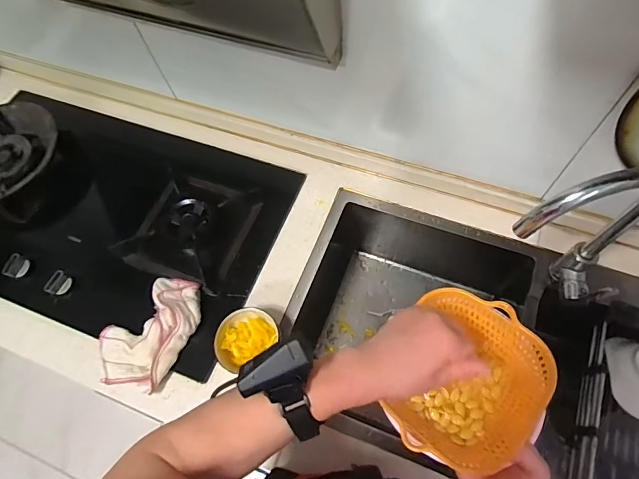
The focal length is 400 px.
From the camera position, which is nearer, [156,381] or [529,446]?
[529,446]

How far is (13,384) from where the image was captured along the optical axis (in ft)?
3.888

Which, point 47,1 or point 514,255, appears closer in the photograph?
point 514,255

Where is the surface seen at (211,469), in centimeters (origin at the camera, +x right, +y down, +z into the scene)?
(-9.1, 19.7, 34.6)

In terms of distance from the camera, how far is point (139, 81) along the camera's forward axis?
1.310 metres

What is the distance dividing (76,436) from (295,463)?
33.30 inches

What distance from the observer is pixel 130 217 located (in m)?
0.972

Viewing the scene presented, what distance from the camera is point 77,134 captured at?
0.861 m

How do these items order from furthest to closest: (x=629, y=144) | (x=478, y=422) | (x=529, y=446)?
1. (x=629, y=144)
2. (x=478, y=422)
3. (x=529, y=446)

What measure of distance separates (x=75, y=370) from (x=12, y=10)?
96.4 centimetres

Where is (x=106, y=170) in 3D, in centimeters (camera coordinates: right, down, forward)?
(-46.6, -15.3, 90.4)

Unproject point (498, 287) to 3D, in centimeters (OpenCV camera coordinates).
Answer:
(40.0, 10.7, 85.9)

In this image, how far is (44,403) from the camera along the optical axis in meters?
1.191

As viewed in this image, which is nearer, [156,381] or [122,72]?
[156,381]

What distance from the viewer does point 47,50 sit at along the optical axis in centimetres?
106.4

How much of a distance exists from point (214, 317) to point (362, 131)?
1.524 feet

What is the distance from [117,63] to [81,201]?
563 millimetres

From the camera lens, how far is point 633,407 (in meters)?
0.590

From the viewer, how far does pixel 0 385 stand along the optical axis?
3.861 ft

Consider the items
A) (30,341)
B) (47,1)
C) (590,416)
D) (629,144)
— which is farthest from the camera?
(30,341)

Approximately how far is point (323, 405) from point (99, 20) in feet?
4.006

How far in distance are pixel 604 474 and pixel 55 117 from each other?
118.2 cm

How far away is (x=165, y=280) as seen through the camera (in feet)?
2.358
